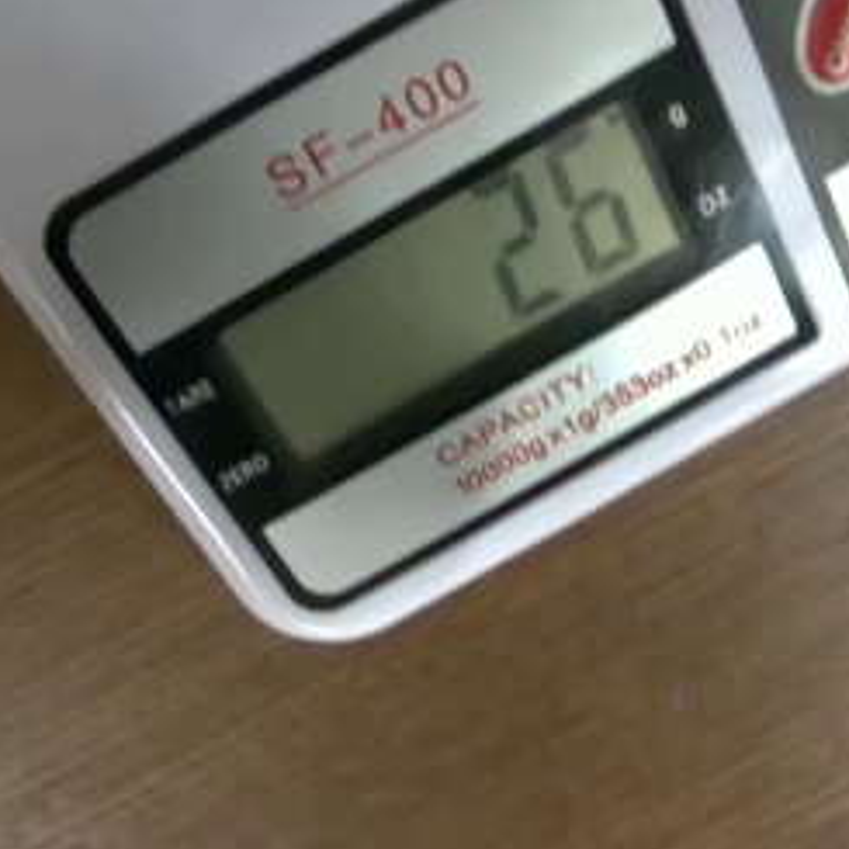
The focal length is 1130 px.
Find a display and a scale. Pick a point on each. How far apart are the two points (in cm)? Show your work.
Display: pixel (556, 226), depth: about 12.1 cm
Scale: pixel (486, 84), depth: about 11.4 cm
Gap in the image plane: about 1.6 cm
Depth gap = 12.1 - 11.4 = 0.7 cm
Distance = sqrt(gap in the image plane^2 + depth gap^2) = sqrt(1.6^2 + 0.7^2) = 1.7 cm
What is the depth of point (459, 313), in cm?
12.2
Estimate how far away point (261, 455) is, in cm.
12.4
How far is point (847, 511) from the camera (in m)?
0.155
